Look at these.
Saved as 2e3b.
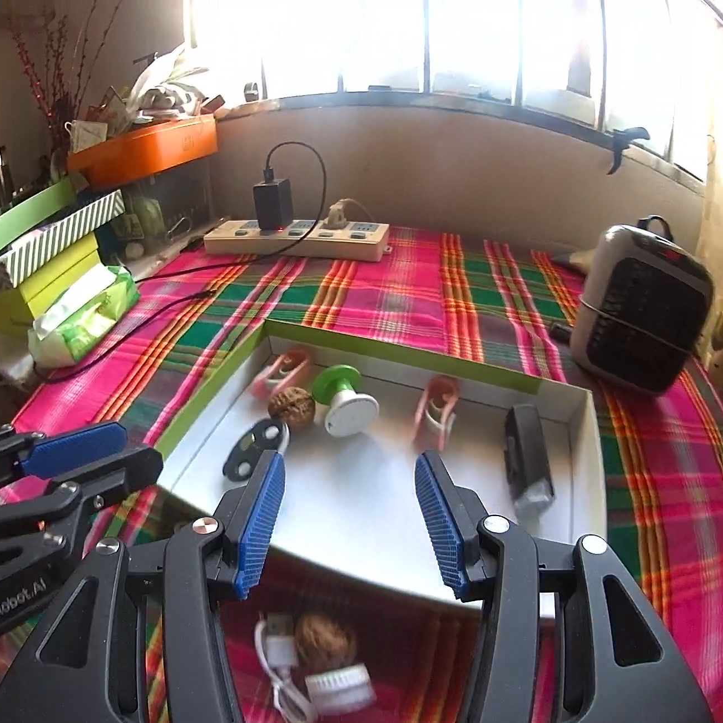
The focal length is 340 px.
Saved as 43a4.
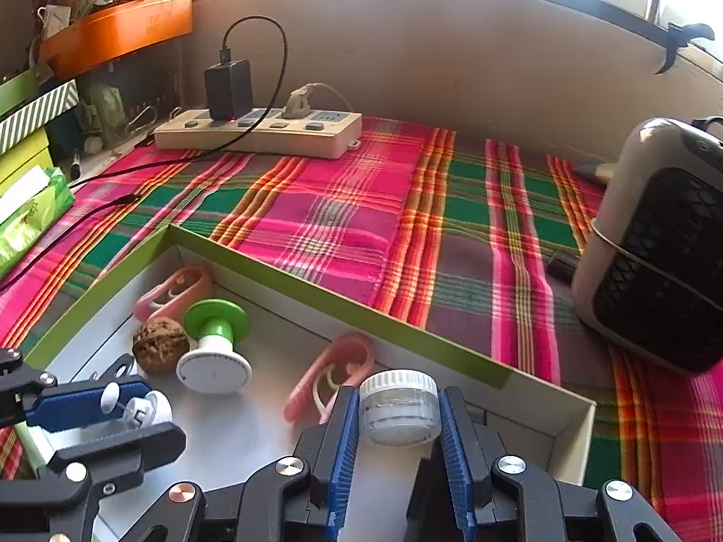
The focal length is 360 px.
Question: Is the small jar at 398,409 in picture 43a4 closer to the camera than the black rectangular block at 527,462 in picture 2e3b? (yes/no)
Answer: Yes.

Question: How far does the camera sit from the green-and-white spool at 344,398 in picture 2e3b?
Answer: 19.5 cm.

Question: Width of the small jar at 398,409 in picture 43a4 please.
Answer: 2.5 cm.

